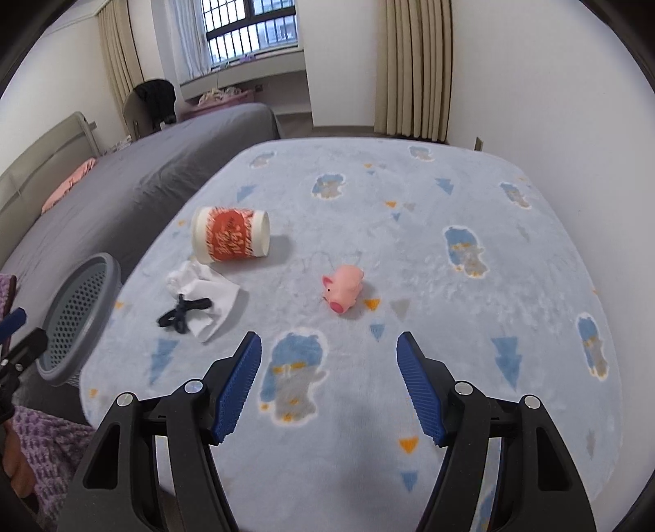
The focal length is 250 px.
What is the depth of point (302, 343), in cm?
22.1
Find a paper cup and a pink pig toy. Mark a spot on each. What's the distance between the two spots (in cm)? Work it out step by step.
Paper cup: at (221, 233), depth ≈ 25.2 cm
Pink pig toy: at (344, 285), depth ≈ 22.1 cm
Gap across the image ≈ 14.1 cm
Depth gap = 25.2 − 22.1 = 3.1 cm
Distance = √(gap across the image² + depth gap²) = √(14.1² + 3.1²) = 14.4 cm
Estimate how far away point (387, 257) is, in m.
0.277
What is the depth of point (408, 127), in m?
1.510
